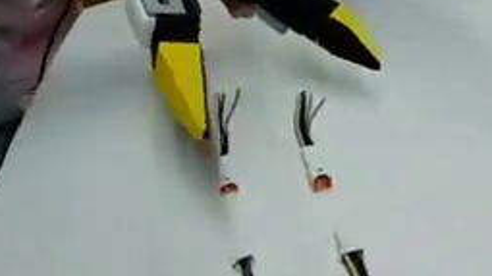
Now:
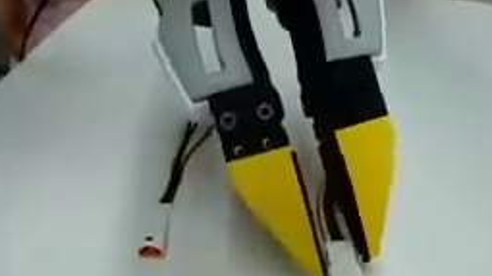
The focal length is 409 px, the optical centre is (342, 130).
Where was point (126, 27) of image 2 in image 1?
[123, 39]
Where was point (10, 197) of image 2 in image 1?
[89, 194]
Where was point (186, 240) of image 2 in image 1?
[251, 184]
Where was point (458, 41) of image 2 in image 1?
out of view
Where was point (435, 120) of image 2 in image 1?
[407, 65]
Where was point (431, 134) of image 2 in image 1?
[406, 75]
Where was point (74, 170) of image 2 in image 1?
[137, 159]
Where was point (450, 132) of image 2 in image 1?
[421, 71]
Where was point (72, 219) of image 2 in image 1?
[153, 193]
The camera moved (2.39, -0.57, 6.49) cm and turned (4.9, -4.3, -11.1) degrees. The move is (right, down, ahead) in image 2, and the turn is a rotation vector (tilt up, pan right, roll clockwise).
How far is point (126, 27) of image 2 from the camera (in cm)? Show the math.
In image 1: (123, 39)
Lens distortion: too large to triangulate
Depth ≈ 34.7 cm
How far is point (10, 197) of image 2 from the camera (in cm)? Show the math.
In image 1: (89, 194)
Lens distortion: too large to triangulate
Depth ≈ 15.2 cm
